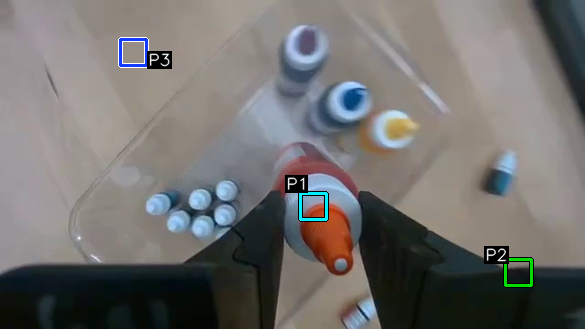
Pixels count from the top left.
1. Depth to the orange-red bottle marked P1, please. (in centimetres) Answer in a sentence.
Relative to the camera, the orange-red bottle marked P1 sits at a depth of 9.5 cm.
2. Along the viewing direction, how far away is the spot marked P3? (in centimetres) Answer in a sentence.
Looking through the camera, the spot marked P3 is about 28.0 cm away.
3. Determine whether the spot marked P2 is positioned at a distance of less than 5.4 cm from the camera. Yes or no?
Yes.
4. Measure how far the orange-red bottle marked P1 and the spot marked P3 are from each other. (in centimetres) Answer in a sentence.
The Euclidean distance from the orange-red bottle marked P1 to the spot marked P3 measures 27.0 cm.
